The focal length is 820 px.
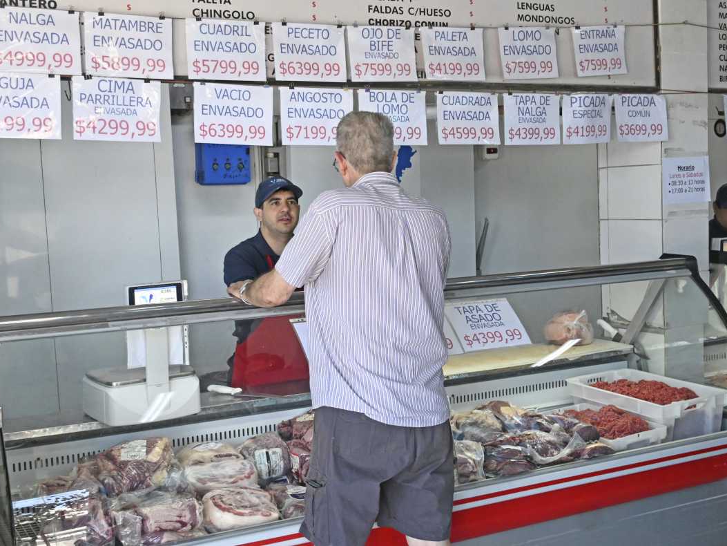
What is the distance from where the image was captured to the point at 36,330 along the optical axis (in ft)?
7.72

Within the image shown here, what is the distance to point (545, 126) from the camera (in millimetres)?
4294

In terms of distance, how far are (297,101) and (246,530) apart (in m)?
1.97

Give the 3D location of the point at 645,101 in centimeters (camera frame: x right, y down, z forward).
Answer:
(153, -93, 445)

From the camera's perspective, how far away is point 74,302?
16.8ft

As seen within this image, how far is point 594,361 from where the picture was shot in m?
3.73

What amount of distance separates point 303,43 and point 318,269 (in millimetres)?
1672

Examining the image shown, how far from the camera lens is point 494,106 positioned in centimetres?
415

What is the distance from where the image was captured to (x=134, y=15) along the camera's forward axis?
335 centimetres

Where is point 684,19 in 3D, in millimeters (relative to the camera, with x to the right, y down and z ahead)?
(1756, -1384, 4478)

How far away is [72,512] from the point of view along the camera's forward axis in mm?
2452

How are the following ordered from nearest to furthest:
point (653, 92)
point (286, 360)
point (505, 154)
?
point (286, 360), point (653, 92), point (505, 154)

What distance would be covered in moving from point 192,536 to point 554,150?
5985 millimetres

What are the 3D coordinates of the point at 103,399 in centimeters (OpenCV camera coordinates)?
(-85, 41, 266)

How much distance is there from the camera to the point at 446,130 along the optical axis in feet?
13.2

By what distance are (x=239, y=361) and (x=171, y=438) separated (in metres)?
0.35

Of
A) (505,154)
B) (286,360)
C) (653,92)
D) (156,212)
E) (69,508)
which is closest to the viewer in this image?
(69,508)

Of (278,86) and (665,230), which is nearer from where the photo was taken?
(278,86)

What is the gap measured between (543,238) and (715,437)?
4489mm

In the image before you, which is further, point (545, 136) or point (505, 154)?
point (505, 154)

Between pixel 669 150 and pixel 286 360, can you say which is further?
pixel 669 150

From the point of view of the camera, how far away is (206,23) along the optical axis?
11.4 feet

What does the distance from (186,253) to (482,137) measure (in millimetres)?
2610
